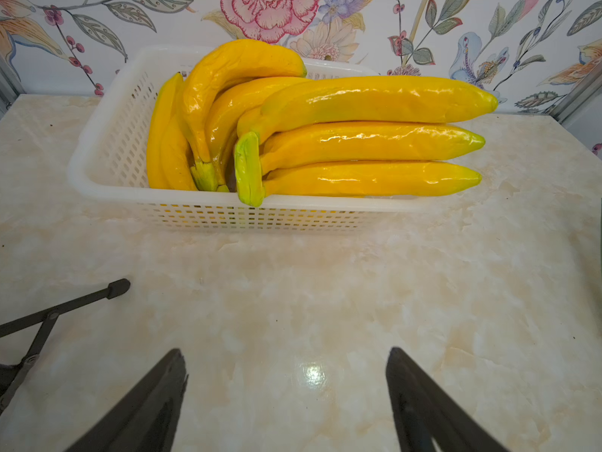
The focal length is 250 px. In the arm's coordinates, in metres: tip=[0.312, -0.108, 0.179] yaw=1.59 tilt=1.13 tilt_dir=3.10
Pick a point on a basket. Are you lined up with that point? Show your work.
Basket: pixel (116, 136)
Where the gripper would land if lowered vertically: (262, 400)
Gap right in the image ≈ -0.169 m
Gap up in the image ≈ 0.207 m
Image right, in the arm's axes = (cos(yaw), sin(yaw)) = (cos(1.59), sin(1.59)) = (-0.019, 1.000)
Image up, in the arm's axes = (-sin(yaw), cos(yaw)) = (-1.000, -0.019)
Move = gap right · image right + gap up · image up = -0.169 · (-0.019, 1.000) + 0.207 · (-1.000, -0.019) = (-0.204, -0.173) m
Goal = tip + move = (0.312, -0.108) + (-0.204, -0.173) = (0.108, -0.281) m
Length of the move = √((-0.204)² + (-0.173)²) = 0.267 m
Lined up (within 0.02 m)? 0.267 ≥ 0.02, so no
